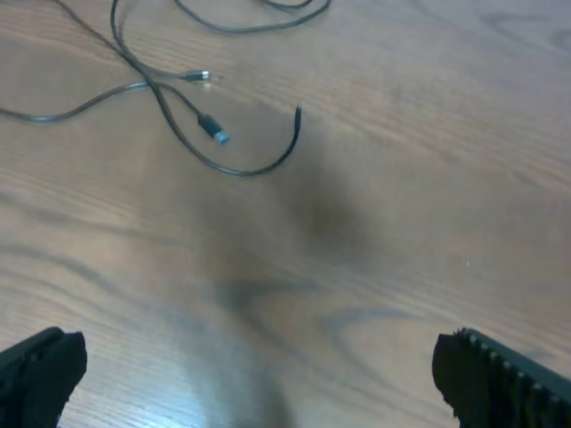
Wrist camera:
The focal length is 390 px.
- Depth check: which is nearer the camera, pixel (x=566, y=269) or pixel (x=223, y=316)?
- Pixel (x=223, y=316).
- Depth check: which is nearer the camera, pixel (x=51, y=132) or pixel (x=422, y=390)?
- Pixel (x=422, y=390).
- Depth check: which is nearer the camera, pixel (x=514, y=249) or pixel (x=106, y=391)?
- Pixel (x=106, y=391).
